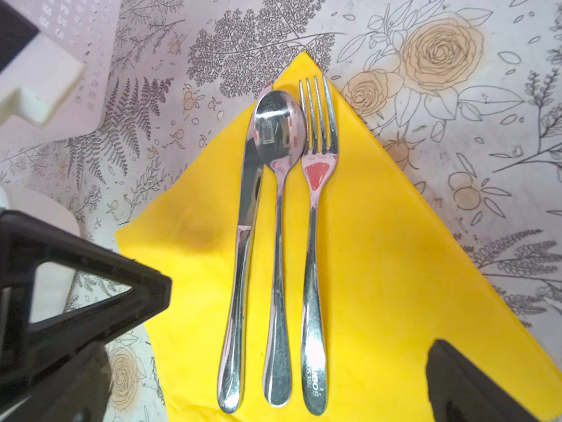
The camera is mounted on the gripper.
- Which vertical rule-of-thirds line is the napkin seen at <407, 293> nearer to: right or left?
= right
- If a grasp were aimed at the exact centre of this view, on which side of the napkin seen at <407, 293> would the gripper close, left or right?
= left
